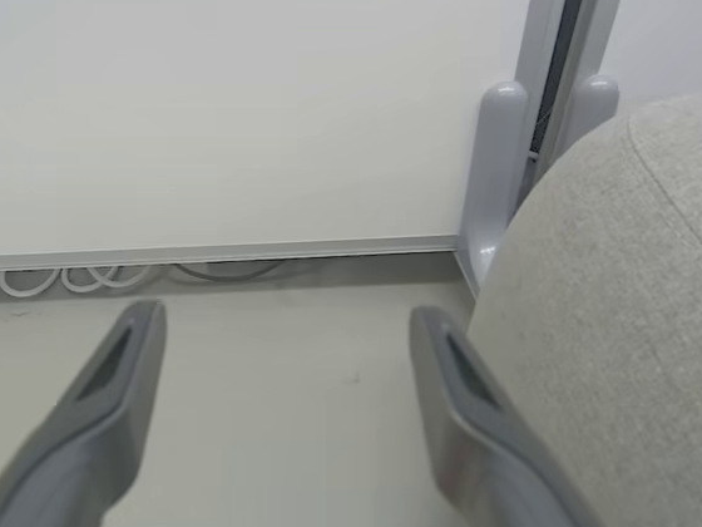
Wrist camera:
measured depth of the surface at (471, 409): 3.2 inches.
lens-to-surface at (58, 444) distance: 2.9 inches.
the surface at (657, 402) depth (from camera): 7.8 inches.
camera range to the surface at (579, 448): 9.0 inches.
estimated depth of the surface at (307, 517): 18.7 inches.
the surface at (212, 404) camera distance: 22.0 inches.
